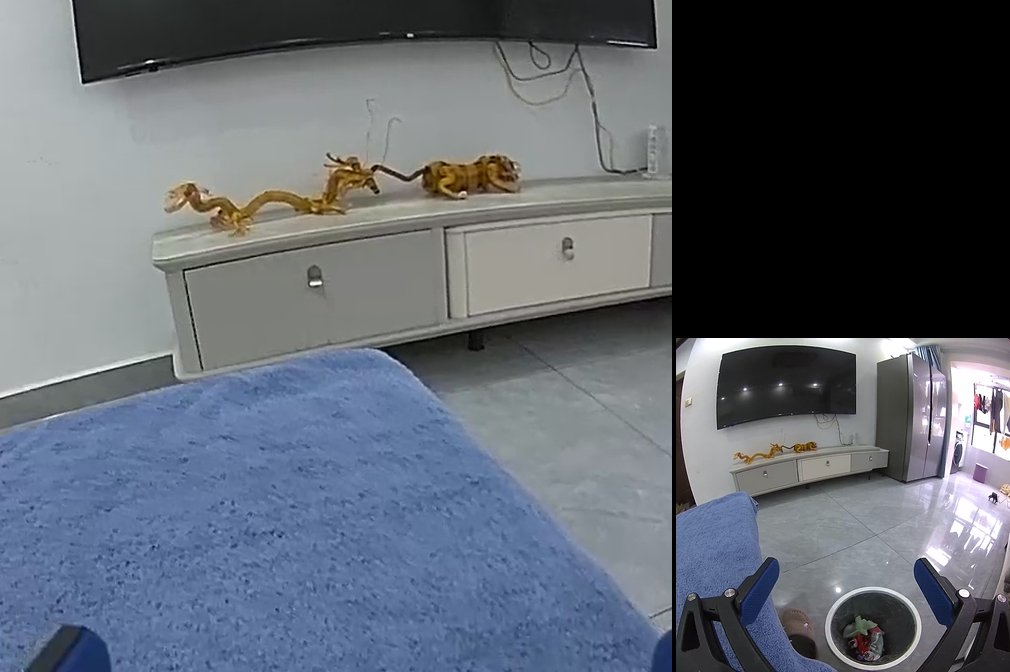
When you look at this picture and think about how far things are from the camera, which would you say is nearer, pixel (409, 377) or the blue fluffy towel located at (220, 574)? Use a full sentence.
Of pixel (409, 377) and the blue fluffy towel located at (220, 574), the camera is closer to the blue fluffy towel located at (220, 574).
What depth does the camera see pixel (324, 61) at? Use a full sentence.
From the viewpoint of this photo, pixel (324, 61) is 1551 mm away.
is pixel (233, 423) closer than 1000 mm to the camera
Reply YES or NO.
YES.
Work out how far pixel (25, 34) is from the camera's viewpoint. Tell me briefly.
Pixel (25, 34) sits 1346 mm from the camera.
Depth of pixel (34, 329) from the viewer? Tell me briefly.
Looking through the camera, pixel (34, 329) is about 1585 mm away.
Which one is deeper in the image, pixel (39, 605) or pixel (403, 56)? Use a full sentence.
Between pixel (403, 56) and pixel (39, 605), the one lying at greater depth is pixel (403, 56).
